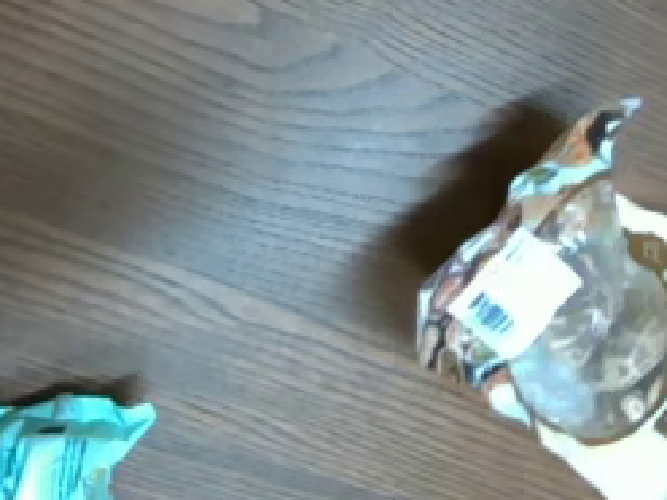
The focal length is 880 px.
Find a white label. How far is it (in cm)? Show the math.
Position in the image: (523, 283)
Edge pixels: (476, 336), (555, 256)
Size in pixels = sqrt((555 - 476)**2 + (336 - 256)**2) = 112 px
True size ~ 4.5 cm
Distance = focal length * true size / size in pixels = 880 * 4.5 / 112 = 35.4 cm
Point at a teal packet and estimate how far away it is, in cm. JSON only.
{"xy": [47, 447], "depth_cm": 34.0}
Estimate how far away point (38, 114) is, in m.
0.37
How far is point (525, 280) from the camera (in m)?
0.35
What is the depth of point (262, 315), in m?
0.40
